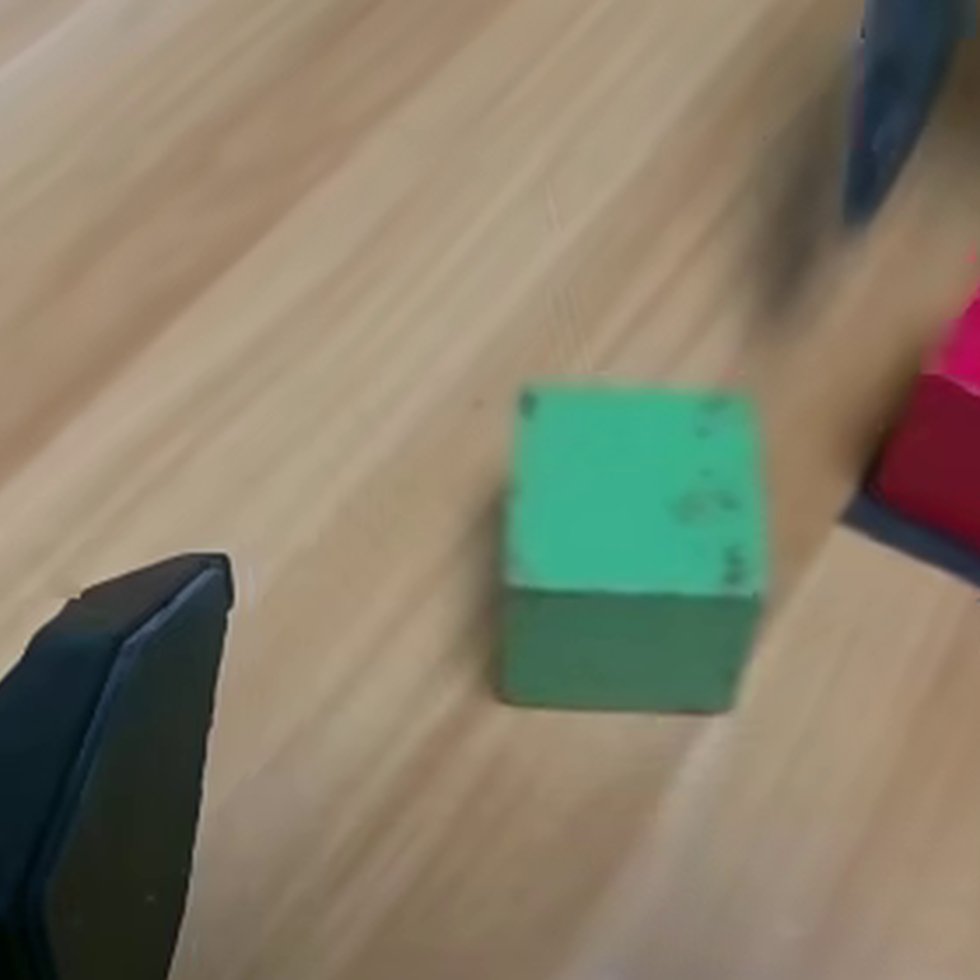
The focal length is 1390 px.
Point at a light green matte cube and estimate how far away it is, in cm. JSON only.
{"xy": [635, 505], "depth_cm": 20.8}
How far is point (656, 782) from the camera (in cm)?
22.5
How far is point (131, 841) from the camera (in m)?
0.09
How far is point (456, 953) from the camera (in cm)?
20.9
